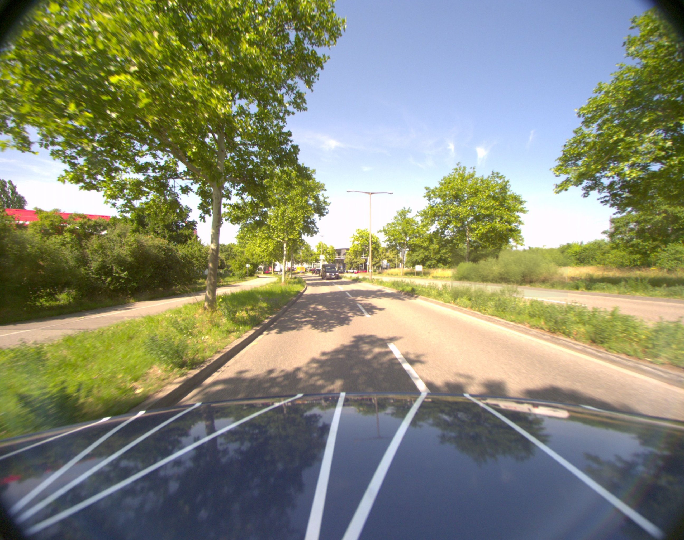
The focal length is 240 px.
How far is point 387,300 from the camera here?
40.5 ft

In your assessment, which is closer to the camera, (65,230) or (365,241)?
(65,230)

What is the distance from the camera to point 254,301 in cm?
1154

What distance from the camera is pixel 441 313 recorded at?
28.1 ft

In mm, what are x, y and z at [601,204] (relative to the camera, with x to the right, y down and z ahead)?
(13970, -3695, 12997)

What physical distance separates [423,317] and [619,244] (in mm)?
31310

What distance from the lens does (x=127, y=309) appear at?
1041 cm

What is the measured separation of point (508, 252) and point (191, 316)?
5128 cm

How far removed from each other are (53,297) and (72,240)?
3299 mm

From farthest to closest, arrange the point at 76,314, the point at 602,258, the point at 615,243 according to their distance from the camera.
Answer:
the point at 602,258, the point at 615,243, the point at 76,314

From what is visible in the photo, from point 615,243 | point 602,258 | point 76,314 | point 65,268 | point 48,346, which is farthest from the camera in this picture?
point 602,258

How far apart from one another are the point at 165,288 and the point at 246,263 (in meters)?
32.1

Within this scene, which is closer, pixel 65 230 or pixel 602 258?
pixel 65 230

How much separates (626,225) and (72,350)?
130ft

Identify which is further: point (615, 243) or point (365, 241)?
point (365, 241)

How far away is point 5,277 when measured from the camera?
788cm

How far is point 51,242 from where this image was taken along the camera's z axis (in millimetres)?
10858

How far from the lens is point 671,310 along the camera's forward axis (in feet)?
26.1

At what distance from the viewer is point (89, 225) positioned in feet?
38.8

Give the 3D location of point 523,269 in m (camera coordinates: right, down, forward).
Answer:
(8.80, -0.14, 11.76)

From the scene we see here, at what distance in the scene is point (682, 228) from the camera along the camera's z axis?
853 inches

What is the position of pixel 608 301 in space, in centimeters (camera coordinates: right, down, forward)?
(1114, 122, 1008)

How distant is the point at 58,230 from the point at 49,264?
5.22 feet
